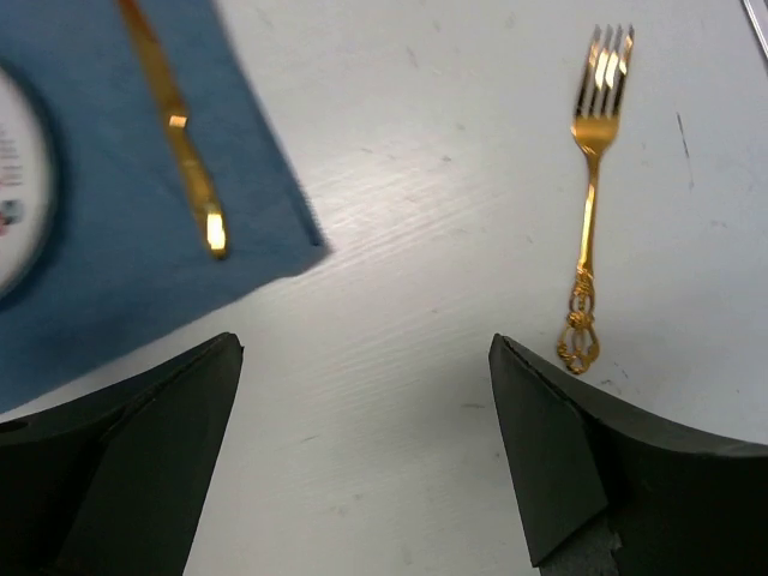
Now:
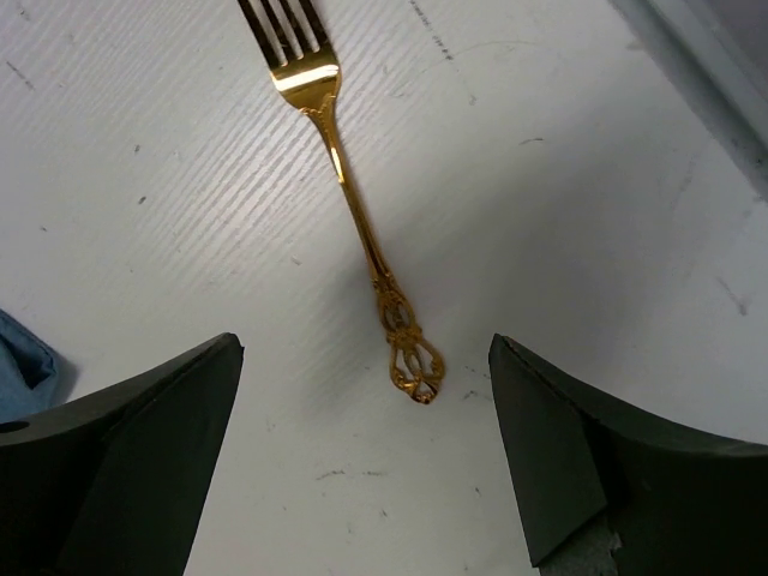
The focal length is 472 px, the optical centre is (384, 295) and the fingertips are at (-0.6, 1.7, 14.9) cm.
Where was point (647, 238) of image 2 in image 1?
out of view
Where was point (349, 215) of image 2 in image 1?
[583, 224]
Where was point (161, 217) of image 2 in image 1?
[453, 175]
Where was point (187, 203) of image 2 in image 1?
[476, 173]
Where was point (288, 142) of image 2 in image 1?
[564, 164]
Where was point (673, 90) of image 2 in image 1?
out of view
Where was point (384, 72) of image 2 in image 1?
[643, 147]
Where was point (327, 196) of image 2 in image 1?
[571, 207]
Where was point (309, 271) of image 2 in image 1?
[535, 250]
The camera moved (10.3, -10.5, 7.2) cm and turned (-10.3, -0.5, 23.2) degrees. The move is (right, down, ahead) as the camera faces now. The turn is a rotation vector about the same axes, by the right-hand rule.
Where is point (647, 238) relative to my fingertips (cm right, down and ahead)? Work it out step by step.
Same point in image 1: out of view, so can't triangulate
Depth by eye ≈ 19.7 cm
Right of the camera = (x − centre x) × depth ÷ focal length = (647 − 384) × 19.7 ÷ 472 = 11.0 cm
Down from the camera = (y − centre y) × depth ÷ focal length = (238 − 295) × 19.7 ÷ 472 = -2.4 cm
Offset = (right, down, depth) − fingertips = (11.0, -2.4, 19.7) − (-0.6, 1.7, 14.9) = (11.6, -4.1, 4.8) cm
Between the fingers? no
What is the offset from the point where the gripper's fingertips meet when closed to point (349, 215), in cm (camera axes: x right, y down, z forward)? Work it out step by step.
Same point in image 1: (583, 224)
Lens distortion: small
Corrected for the turn = (583, 224) rotated by (10.3, 0.5, -23.2) degrees = (535, 56)
Shift in x = 535 − 349 = 186 px
Pixels from centre = 535 − 384 = 151 px
Depth = (focal length × move right − pixels from centre × move ahead) ÷ shift = (472 × 10.3 − 151 × 7.2) ÷ 186 = (4861.6 − 1087.2) ÷ 186 = 3774.4 ÷ 186 = 20.3 cm
Right of the camera = (x − centre x) × depth ÷ focal length = (349 − 384) × 20.3 ÷ 472 = -1.5 cm
Down from the camera = (y − centre y) × depth ÷ focal length = (215 − 295) × 20.3 ÷ 472 = -3.4 cm
Offset = (right, down, depth) − fingertips = (-1.5, -3.4, 20.3) − (-0.6, 1.7, 14.9) = (-0.9, -5.1, 5.4) cm
Between the fingers? no
